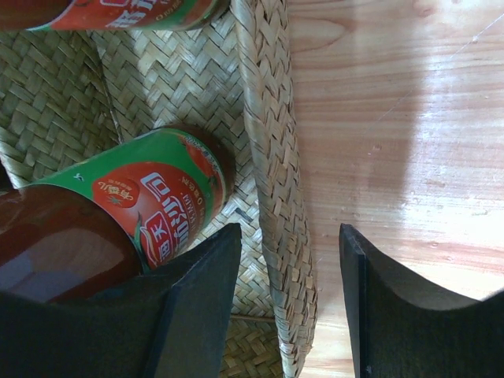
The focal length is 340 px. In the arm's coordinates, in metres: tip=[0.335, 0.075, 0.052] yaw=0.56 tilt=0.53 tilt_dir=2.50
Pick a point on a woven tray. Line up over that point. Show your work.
Woven tray: pixel (75, 90)
Spot straight below the gripper: (289, 231)
Gap right in the image ≈ -0.101 m
Gap up in the image ≈ 0.059 m
Image right, in the arm's axes = (cos(yaw), sin(yaw)) = (cos(0.56), sin(0.56)) = (0.847, 0.531)
Image up, in the arm's axes = (-sin(yaw), cos(yaw)) = (-0.531, 0.847)
Move = gap right × image right + gap up × image up = -0.101 × (0.847, 0.531) + 0.059 × (-0.531, 0.847) = (-0.117, -0.004) m
New position = tip + move = (0.335, 0.075) + (-0.117, -0.004) = (0.218, 0.071) m
Length of the move = √((-0.117)² + (-0.004)²) = 0.117 m
Lined up before moving (within 0.02 m)? 0.117 ≥ 0.02, so no
